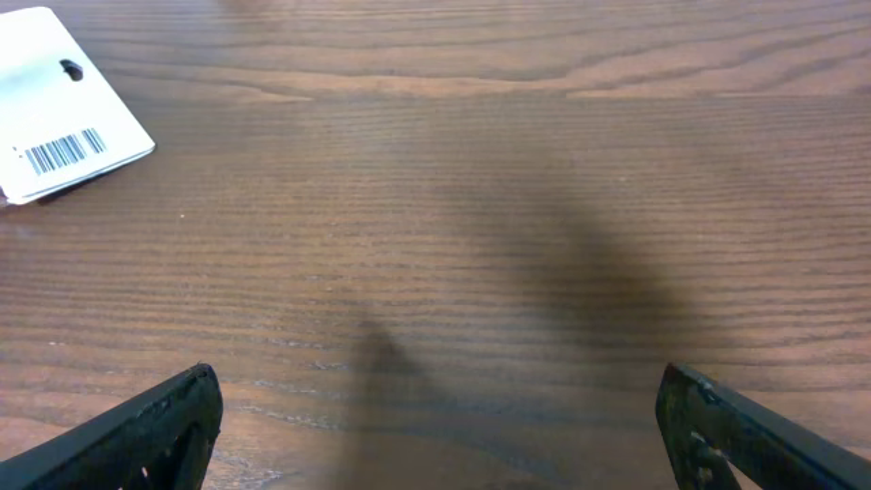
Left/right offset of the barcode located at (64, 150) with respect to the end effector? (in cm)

Around 18.8 centimeters left.

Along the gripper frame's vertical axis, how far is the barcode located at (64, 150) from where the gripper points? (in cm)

Go 2.2 centimeters up.

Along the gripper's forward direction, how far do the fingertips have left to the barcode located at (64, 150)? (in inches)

Close to 5.9 inches.

